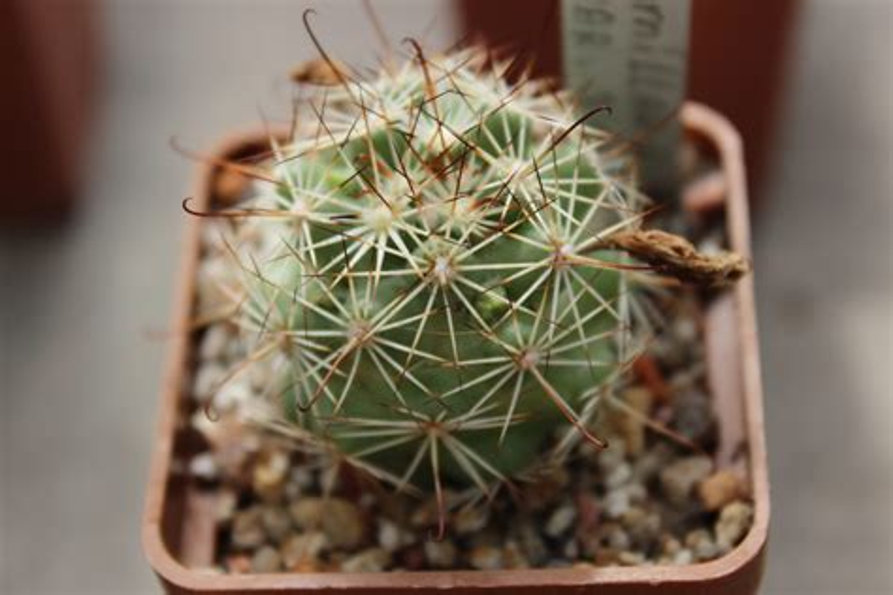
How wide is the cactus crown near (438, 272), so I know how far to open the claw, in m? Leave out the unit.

0.037

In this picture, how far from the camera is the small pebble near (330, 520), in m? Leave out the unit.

0.192

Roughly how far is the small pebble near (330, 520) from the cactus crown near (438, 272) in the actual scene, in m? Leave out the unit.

0.036

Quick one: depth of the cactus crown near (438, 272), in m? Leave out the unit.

0.166

